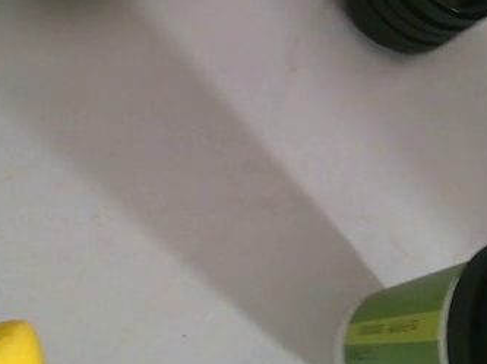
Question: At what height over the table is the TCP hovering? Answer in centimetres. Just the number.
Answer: 18.1

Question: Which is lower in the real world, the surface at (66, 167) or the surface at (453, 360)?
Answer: surface at (66, 167)

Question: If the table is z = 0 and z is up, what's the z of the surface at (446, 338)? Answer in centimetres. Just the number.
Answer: 10.0

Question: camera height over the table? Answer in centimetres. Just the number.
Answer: 27.1

